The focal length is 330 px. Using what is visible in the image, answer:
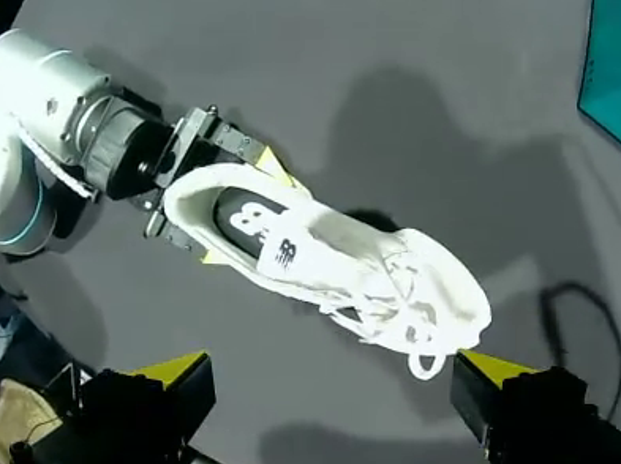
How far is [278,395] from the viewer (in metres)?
0.351

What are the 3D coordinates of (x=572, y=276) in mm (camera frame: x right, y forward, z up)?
(289, 285, -49)

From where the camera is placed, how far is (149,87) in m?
0.351

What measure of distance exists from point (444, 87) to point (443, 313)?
0.220 metres

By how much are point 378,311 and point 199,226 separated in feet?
0.499

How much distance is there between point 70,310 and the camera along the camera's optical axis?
1.304 feet

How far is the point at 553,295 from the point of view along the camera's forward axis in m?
0.291

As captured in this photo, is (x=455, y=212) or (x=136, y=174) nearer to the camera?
(x=136, y=174)

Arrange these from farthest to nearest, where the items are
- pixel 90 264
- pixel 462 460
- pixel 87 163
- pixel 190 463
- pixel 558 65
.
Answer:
pixel 190 463 → pixel 90 264 → pixel 462 460 → pixel 558 65 → pixel 87 163

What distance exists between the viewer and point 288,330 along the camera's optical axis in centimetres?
34.2

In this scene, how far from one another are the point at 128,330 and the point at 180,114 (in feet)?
0.911

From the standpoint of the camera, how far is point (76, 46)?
0.371 meters

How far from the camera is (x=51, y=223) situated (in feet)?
1.082

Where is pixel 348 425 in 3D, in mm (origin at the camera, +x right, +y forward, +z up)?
(41, 340, -224)

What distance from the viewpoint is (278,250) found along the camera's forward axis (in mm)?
231

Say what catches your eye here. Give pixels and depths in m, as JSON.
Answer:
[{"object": "shoe", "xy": [332, 259], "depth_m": 0.231}]

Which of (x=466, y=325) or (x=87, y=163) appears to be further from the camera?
(x=466, y=325)

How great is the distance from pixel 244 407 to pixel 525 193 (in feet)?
1.310
